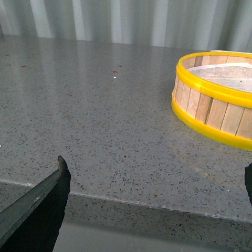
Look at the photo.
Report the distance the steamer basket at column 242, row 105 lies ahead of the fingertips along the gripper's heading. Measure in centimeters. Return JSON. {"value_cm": 13}
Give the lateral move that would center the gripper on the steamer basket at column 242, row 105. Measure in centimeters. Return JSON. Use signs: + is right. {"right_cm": 10}
